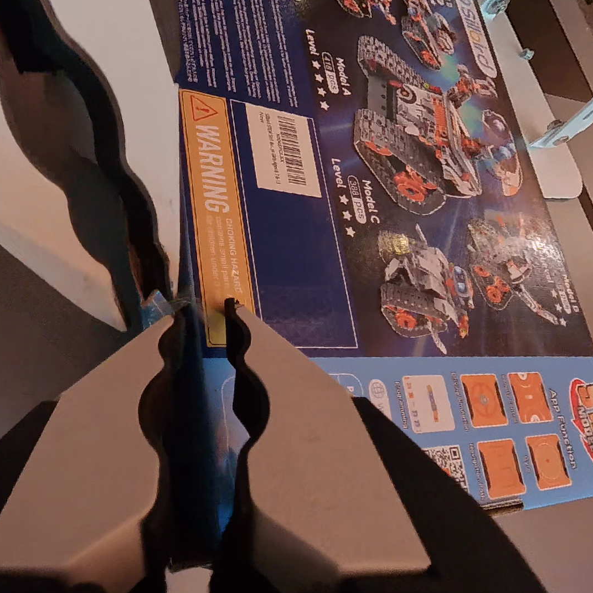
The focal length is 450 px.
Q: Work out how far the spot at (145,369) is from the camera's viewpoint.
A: Roughly 9.7 cm
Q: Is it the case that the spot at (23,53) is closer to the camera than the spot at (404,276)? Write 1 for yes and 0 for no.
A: 1
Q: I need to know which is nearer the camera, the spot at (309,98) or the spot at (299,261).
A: The spot at (299,261)
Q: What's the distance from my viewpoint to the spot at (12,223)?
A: Roughly 10.1 cm
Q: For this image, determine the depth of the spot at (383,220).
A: Roughly 21.2 cm
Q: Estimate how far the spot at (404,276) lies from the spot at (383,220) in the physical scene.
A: Roughly 2.6 cm
